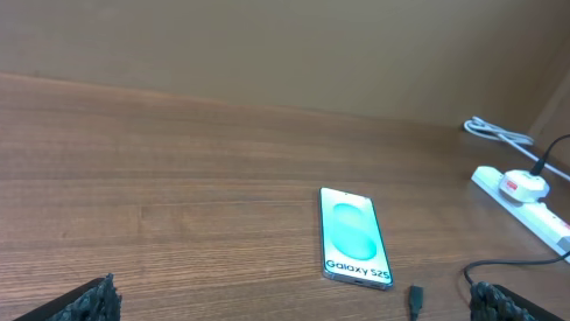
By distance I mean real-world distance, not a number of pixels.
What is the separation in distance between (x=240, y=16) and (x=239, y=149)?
216 millimetres

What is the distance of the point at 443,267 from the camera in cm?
40.1

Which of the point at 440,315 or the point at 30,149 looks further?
the point at 30,149

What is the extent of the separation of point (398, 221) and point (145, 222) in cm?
28.8

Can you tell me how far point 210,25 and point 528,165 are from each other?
687mm

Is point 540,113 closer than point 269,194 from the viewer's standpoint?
No

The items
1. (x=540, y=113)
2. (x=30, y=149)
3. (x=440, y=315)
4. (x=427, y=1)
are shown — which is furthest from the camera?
(x=540, y=113)

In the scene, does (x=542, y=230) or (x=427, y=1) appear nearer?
(x=542, y=230)

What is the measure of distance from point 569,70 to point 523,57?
15.6 centimetres

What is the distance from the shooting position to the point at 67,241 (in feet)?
1.02

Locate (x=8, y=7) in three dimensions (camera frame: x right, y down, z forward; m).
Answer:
(-0.344, -0.191, 0.488)

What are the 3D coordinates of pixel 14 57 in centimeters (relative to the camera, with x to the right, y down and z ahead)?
(-35.9, -13.6, 51.8)

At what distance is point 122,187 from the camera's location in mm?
385

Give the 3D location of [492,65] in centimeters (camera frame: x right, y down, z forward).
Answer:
(44.6, -20.3, 79.0)

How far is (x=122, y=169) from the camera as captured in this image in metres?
0.41

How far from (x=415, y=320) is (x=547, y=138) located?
31.57 inches

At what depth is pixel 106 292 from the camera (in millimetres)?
91

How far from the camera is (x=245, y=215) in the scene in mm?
392

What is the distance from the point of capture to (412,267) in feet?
1.27

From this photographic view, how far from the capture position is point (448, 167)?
2.097 feet

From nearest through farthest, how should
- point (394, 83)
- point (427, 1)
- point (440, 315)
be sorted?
point (440, 315) < point (427, 1) < point (394, 83)

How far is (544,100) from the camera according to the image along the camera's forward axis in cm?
89.4

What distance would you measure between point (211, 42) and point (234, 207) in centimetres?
30.2
